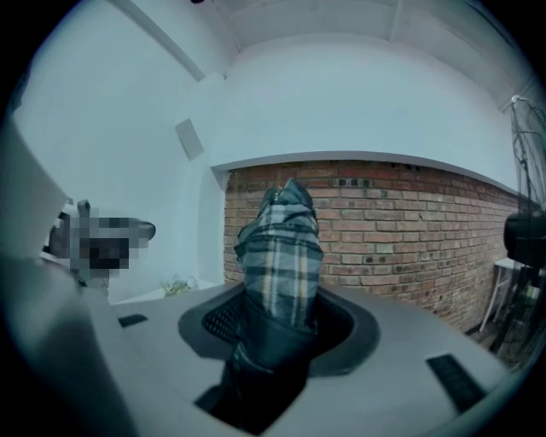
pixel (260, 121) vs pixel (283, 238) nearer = pixel (283, 238)
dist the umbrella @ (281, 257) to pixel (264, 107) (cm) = 90.6
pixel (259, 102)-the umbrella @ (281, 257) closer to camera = umbrella @ (281, 257)
